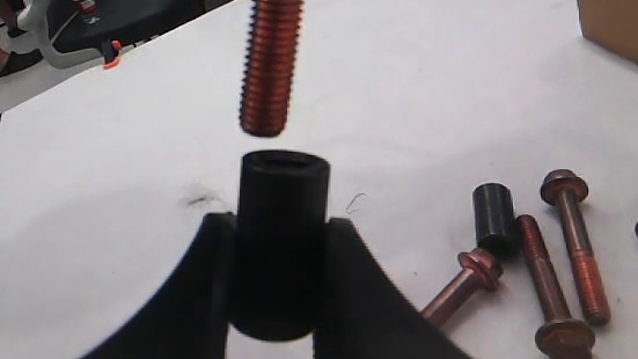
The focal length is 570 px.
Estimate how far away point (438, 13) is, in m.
0.46
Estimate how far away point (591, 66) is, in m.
0.34
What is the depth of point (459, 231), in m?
0.28
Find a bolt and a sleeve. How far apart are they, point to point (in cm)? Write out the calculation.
Bolt: pixel (271, 51), depth ≈ 10.3 cm
Sleeve: pixel (285, 183), depth ≈ 10.9 cm
Gap across the image ≈ 2.5 cm
Depth gap = 10.9 − 10.3 = 0.6 cm
Total distance = √(gap across the image² + depth gap²) = √(2.5² + 0.6²) = 2.6 cm
